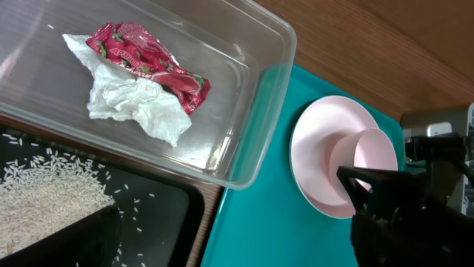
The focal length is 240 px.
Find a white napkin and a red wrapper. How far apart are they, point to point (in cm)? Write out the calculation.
White napkin: at (129, 97), depth ~ 25.7 cm
Red wrapper: at (121, 41), depth ~ 25.1 cm
Offset in the image plane ~ 5.8 cm
Depth offset = 25.7 - 25.1 = 0.6 cm
Distance = sqrt(offset in the image plane**2 + depth offset**2) = sqrt(5.8**2 + 0.6**2) = 5.8 cm
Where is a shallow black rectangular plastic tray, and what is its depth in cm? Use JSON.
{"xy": [168, 216], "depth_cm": 29.1}
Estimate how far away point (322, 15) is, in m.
0.421
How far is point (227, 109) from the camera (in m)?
0.332
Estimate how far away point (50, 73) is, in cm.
26.5
